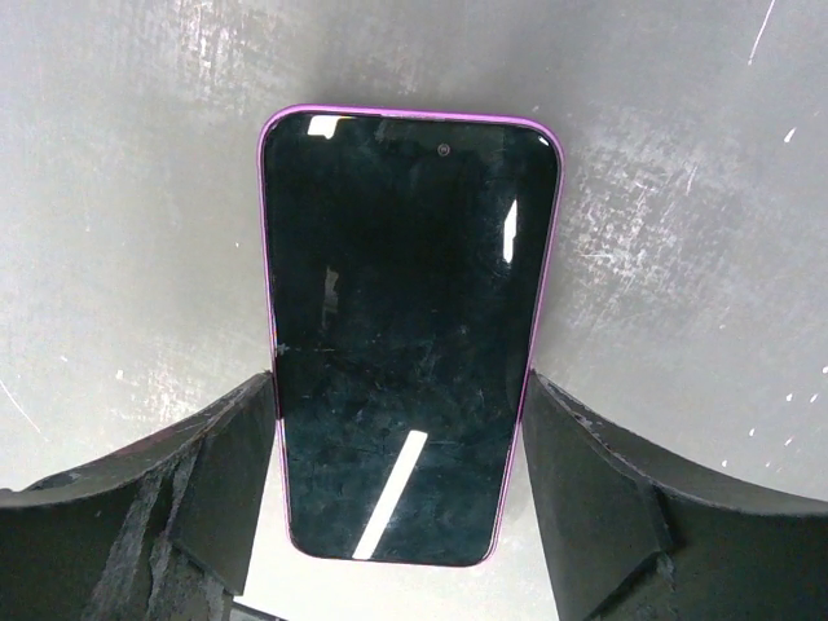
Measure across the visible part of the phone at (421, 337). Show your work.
Physical size ≈ 7.2 cm
Opposite edges: (272, 328), (531, 344)
Size in pixels = √((531 − 272)² + (344 − 328)²) = 259 px
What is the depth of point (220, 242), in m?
0.157
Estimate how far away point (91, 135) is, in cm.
14.8
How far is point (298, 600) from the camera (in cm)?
22.2
